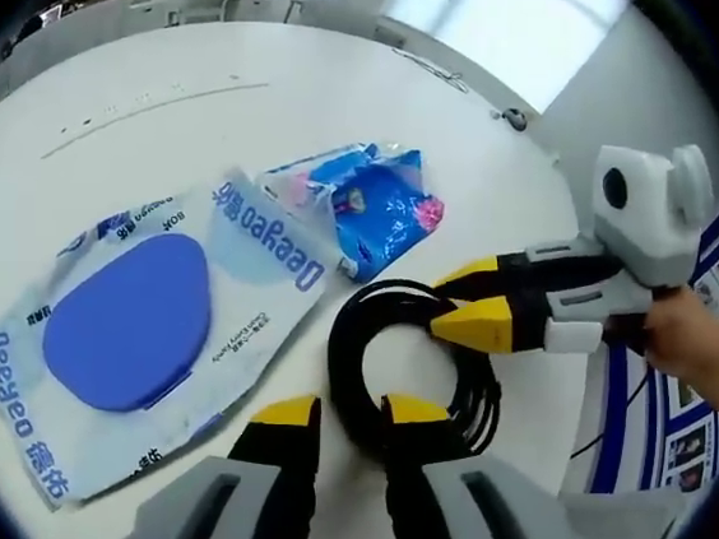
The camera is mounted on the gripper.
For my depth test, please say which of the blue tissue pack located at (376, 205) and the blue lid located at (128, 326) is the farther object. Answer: The blue tissue pack
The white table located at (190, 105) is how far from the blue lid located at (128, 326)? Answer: 23.8 cm
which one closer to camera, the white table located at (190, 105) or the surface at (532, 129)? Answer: The white table located at (190, 105)
